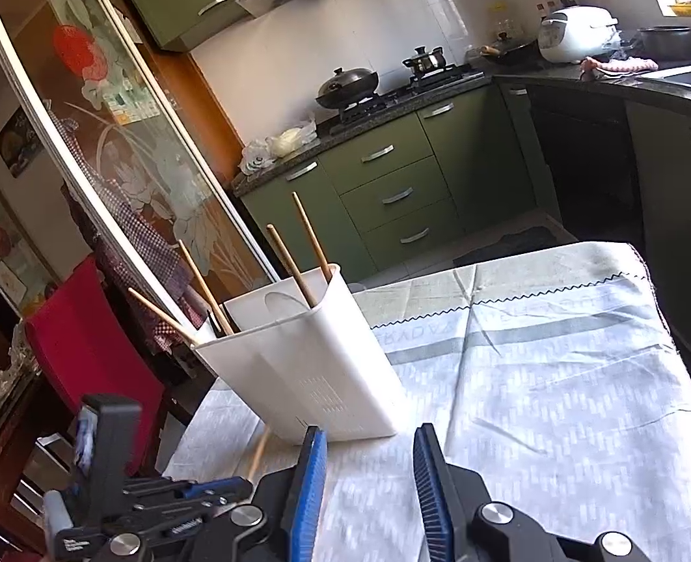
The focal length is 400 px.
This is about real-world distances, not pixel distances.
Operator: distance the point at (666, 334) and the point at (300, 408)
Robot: 351 mm.
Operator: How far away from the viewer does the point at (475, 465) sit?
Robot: 280 mm.
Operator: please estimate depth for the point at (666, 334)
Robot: 280 mm.
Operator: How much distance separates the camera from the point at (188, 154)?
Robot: 1548 mm.
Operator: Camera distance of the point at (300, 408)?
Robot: 348 mm.
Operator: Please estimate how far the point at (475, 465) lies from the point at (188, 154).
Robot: 1634 mm.
